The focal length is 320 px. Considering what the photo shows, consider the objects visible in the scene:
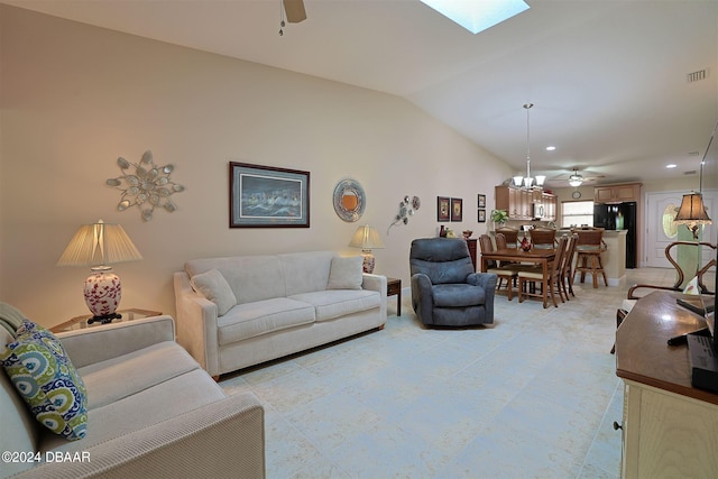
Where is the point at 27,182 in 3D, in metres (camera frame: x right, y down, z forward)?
(-2.53, -0.44, 2.43)

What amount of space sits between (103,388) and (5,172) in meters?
2.04

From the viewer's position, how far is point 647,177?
26.9 ft

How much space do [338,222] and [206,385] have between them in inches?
119

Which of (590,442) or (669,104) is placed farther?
(669,104)

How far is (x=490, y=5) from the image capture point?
3266mm

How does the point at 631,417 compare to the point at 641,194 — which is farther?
the point at 641,194

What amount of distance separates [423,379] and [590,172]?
8044 mm

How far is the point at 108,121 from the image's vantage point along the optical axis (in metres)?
2.73

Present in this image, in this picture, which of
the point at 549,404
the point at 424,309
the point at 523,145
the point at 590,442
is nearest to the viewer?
the point at 590,442

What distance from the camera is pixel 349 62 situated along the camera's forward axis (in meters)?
3.78

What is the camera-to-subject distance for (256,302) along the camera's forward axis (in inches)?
121

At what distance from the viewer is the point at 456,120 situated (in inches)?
231

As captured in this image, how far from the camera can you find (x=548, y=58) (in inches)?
154

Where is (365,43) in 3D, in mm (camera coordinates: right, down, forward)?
(66, -2107, 3418)

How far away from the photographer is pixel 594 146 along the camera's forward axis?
20.2 ft

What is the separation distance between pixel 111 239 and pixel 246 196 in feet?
4.58

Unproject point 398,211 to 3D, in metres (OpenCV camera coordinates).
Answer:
(0.65, -0.46, 5.20)

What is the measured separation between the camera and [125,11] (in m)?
2.56

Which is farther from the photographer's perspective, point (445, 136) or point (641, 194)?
point (641, 194)

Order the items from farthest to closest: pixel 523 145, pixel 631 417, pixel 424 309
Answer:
pixel 523 145 → pixel 424 309 → pixel 631 417

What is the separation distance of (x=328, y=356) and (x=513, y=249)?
4131 mm

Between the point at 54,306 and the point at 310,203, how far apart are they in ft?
8.41
